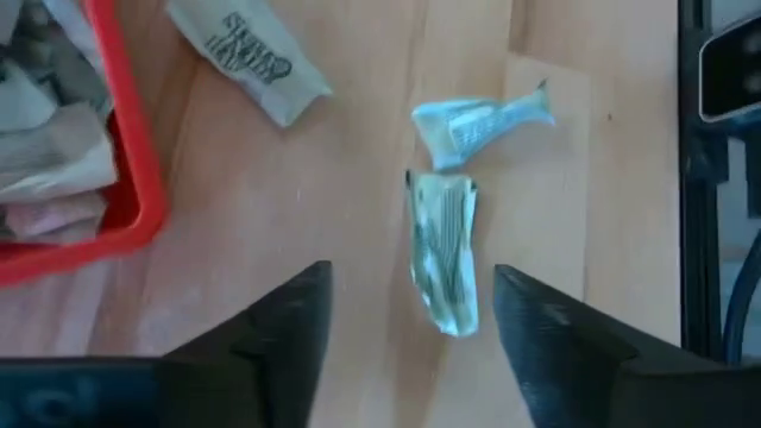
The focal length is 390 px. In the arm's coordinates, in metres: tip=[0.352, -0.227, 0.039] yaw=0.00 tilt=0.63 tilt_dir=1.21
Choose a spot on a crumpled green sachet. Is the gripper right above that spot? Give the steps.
Crumpled green sachet: pixel (444, 252)
Spot straight below the gripper: (385, 291)
Offset right in the picture ≈ 0.022 m
Offset up in the picture ≈ 0.015 m
Picture right, in the arm's axes = (cos(yaw), sin(yaw)) = (cos(0.00), sin(0.00)) = (1.000, 0.000)
Picture up, in the arm's axes = (-sin(yaw), cos(yaw)) = (0.000, 1.000)
Move = offset right · picture right + offset up · picture up = 0.022 · (1.000, 0.000) + 0.015 · (0.000, 1.000) = (0.022, 0.015) m
Goal = tip + move = (0.352, -0.227) + (0.022, 0.015) = (0.374, -0.212) m
Distance to move = √(0.022² + 0.015²) = 0.027 m
Lined up (within 0.02 m)? 0.027 ≥ 0.02, so no
